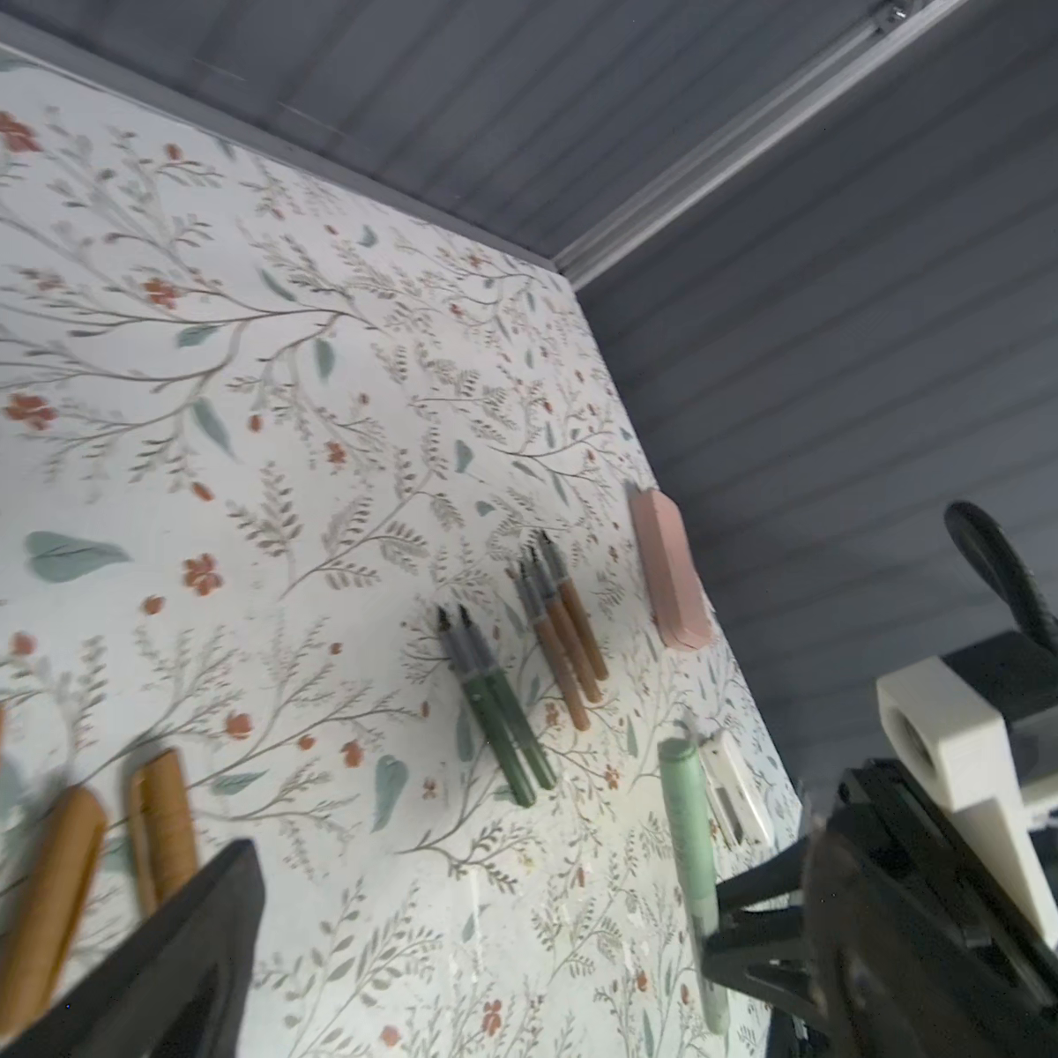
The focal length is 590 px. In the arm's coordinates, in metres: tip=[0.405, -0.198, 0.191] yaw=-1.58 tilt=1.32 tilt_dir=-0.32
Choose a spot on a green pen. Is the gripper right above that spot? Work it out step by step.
Green pen: at (521, 729)
Where the gripper would land: (95, 962)
Error right in the picture ≈ 0.184 m
Error up in the picture ≈ 0.126 m
Picture right, in the arm's axes = (cos(yaw), sin(yaw)) = (cos(-1.58), sin(-1.58)) = (-0.009, -1.000)
Picture up, in the arm's axes = (-sin(yaw), cos(yaw)) = (1.000, -0.009)
Move = error right × picture right + error up × picture up = 0.184 × (-0.009, -1.000) + 0.126 × (1.000, -0.009) = (0.124, -0.185) m
Goal = tip + move = (0.405, -0.198) + (0.124, -0.185) = (0.529, -0.383) m
Distance to move = √(0.124² + (-0.185)²) = 0.223 m
Lined up (within 0.02 m)? 0.223 ≥ 0.02, so no
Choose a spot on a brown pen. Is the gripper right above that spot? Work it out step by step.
Brown pen: at (539, 575)
Where the gripper would land: (95, 962)
Error right in the picture ≈ 0.199 m
Error up in the picture ≈ 0.242 m
Picture right, in the arm's axes = (cos(yaw), sin(yaw)) = (cos(-1.58), sin(-1.58)) = (-0.009, -1.000)
Picture up, in the arm's axes = (-sin(yaw), cos(yaw)) = (1.000, -0.009)
Move = error right × picture right + error up × picture up = 0.199 × (-0.009, -1.000) + 0.242 × (1.000, -0.009) = (0.240, -0.201) m
Goal = tip + move = (0.405, -0.198) + (0.240, -0.201) = (0.645, -0.399) m
Distance to move = √(0.240² + (-0.201)²) = 0.313 m
Lined up (within 0.02 m)? 0.313 ≥ 0.02, so no
